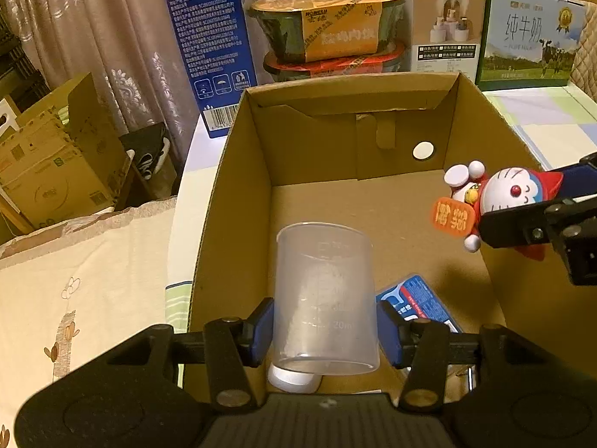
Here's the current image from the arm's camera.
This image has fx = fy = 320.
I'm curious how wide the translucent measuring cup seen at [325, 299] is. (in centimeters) Around 4.6 centimeters, I'd say.
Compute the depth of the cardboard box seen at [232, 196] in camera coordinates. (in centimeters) It's roughly 21.6 centimeters from the lens.
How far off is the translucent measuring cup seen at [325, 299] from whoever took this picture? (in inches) It's about 5.4 inches away.
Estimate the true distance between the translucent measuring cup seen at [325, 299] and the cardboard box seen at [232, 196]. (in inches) Close to 4.5 inches.
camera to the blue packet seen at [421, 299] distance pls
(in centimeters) The depth is 23.3 centimeters.
